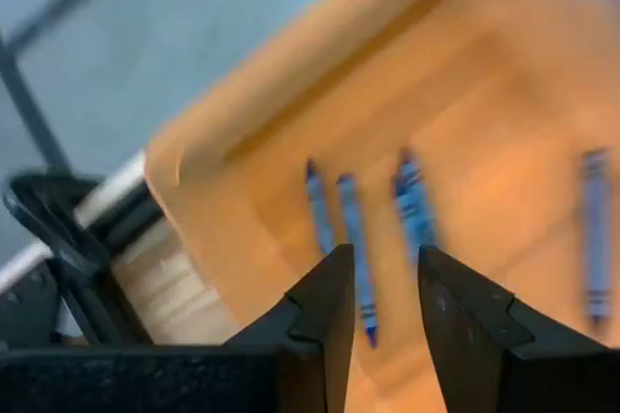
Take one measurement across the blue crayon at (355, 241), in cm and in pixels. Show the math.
Actual size ~ 9.2 cm
Endpoints: (345, 174), (373, 346)
Size in the image = sqrt((373 - 345)**2 + (346 - 174)**2) = 174 px
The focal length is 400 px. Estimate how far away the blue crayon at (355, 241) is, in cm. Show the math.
Distance = focal length * actual size / size in the image = 400 * 9.2 / 174 = 21.1 cm
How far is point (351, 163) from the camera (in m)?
0.219
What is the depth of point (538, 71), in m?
0.206
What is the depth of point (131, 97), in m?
1.202
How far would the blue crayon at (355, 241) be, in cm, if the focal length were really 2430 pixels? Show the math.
Distance = focal length * actual size / size in the image = 2430 * 9.2 / 174 = 128.5 cm
